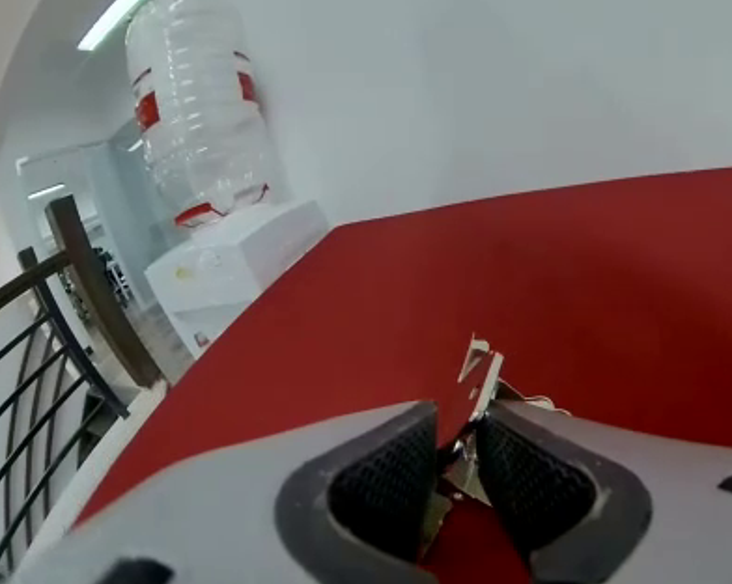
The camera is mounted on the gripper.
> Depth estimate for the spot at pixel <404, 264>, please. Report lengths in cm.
Roughly 37.9cm.
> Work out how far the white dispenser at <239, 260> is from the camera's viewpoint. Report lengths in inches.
Roughly 17.7in.
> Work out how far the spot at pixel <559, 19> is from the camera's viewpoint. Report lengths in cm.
Roughly 31.9cm.
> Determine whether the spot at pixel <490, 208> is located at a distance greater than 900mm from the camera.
No.
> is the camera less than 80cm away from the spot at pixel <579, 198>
Yes.
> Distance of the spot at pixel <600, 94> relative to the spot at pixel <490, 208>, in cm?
Roughly 36.0cm.
